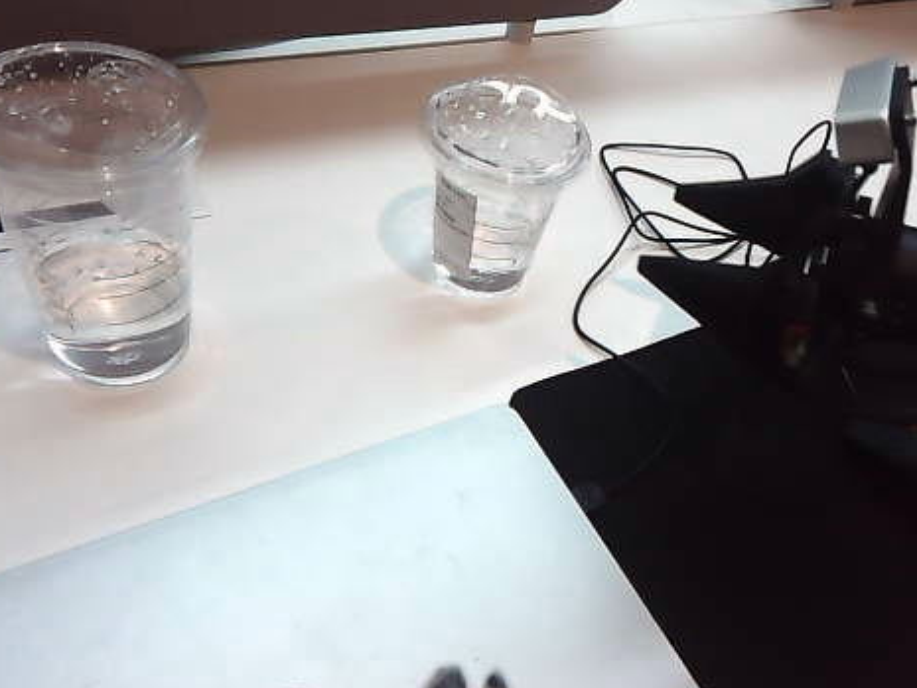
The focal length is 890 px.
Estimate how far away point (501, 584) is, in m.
0.41
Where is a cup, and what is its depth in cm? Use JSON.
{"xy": [83, 133], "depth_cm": 35.9}
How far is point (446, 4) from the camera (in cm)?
69.4
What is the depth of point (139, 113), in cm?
37.4
